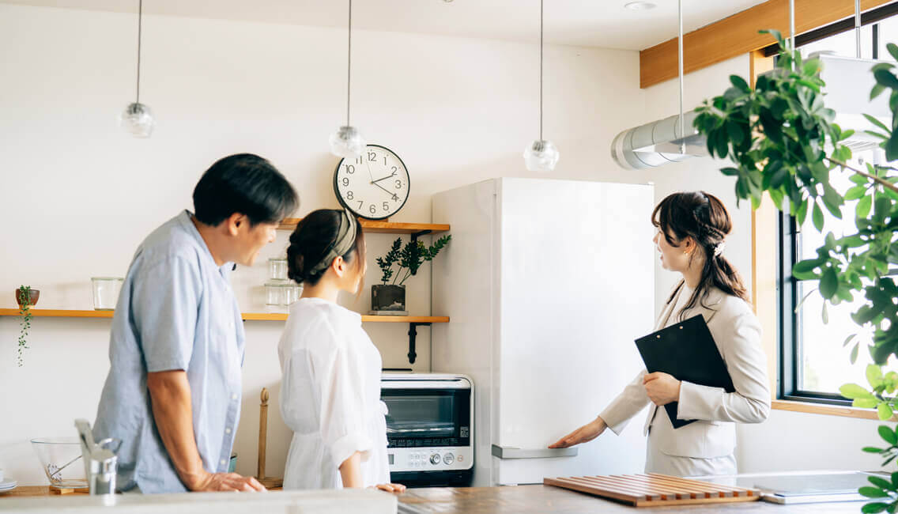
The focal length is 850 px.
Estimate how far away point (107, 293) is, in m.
3.297
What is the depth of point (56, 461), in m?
2.846
